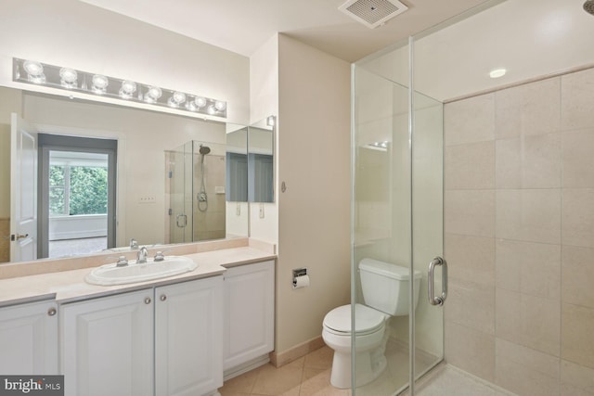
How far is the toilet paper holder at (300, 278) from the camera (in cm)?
231.1
